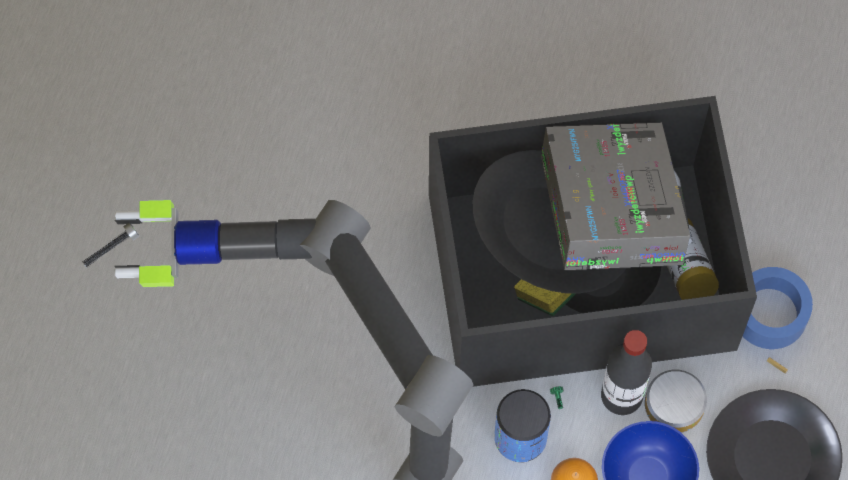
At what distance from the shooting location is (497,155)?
3453 millimetres

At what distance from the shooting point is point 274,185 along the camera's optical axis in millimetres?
3581

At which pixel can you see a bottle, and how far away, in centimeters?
[627,375], 331.1 centimeters

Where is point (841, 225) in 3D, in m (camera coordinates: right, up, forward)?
(0.606, 0.021, 3.560)

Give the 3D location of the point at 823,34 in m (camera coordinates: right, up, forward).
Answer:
(0.598, 0.308, 3.674)

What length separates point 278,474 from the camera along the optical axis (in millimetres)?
3420

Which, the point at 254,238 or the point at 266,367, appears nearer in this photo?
the point at 254,238

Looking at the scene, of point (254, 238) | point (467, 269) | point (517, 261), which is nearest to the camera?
point (254, 238)

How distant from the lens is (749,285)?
329.1cm

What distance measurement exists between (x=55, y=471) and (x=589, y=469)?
74.2cm

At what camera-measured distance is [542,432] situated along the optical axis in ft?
10.930

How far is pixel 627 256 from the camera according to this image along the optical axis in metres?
3.273

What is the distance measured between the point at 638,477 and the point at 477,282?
365mm

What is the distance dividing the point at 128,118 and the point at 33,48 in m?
0.186

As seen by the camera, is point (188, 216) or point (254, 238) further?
point (188, 216)

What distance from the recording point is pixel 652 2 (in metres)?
3.693

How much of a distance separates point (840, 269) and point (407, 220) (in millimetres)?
628

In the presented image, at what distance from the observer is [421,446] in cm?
305.9
